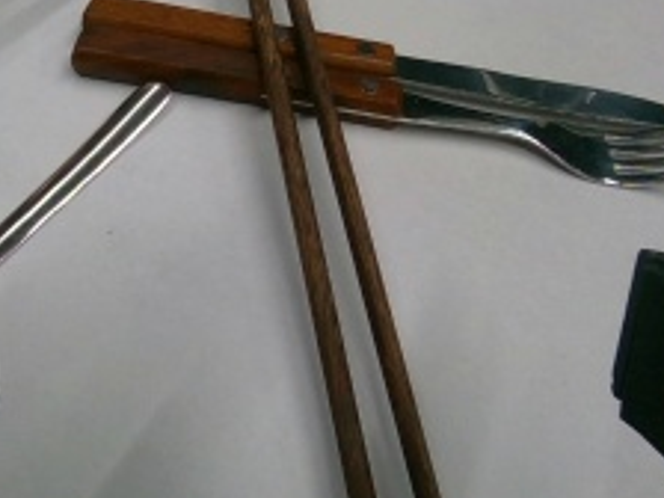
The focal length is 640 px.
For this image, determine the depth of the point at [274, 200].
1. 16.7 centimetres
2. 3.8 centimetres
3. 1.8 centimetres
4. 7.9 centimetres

1

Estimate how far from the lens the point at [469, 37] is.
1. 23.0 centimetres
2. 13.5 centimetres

1

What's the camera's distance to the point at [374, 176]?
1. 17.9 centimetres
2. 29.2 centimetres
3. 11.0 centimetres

1

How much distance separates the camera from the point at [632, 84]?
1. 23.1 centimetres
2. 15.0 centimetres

1

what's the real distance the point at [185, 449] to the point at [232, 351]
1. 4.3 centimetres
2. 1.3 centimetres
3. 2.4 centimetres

3

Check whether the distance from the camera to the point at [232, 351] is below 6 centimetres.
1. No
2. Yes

1

